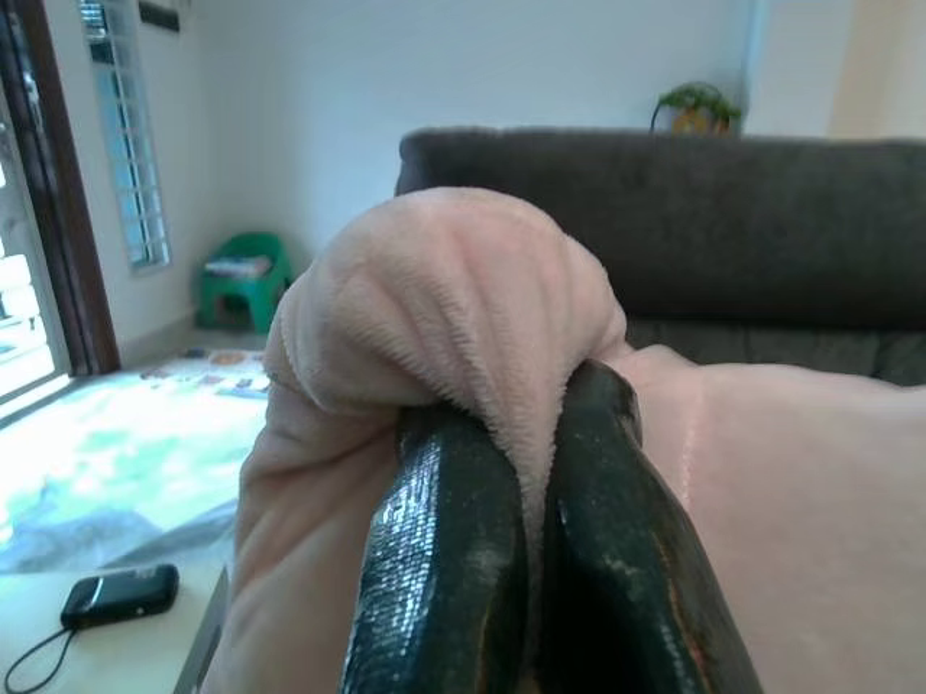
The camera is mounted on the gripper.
Could you check which is nearer to the camera, the plush fabric at pixel x=452, y=295 or the phone?
1) the phone
2) the plush fabric
2
I'm about to grab the phone. How wide is it?
1) 4 centimeters
2) 6 centimeters
3) 2 centimeters
4) 11 centimeters
2
Estimate the true distance between the phone at pixel x=107, y=599 and the plush fabric at pixel x=452, y=295.
1) 86 centimeters
2) 43 centimeters
1
